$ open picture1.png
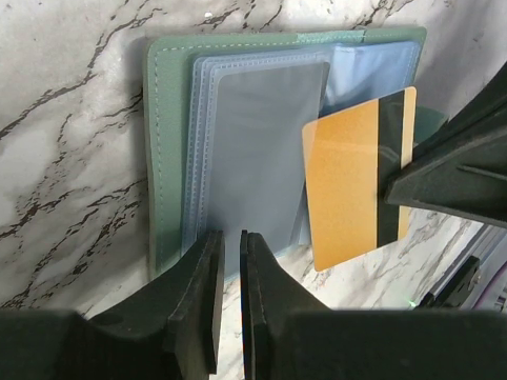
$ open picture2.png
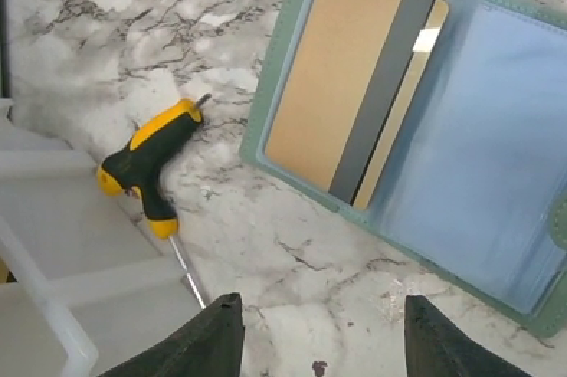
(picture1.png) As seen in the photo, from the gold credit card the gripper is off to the left.
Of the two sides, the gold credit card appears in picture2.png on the right.
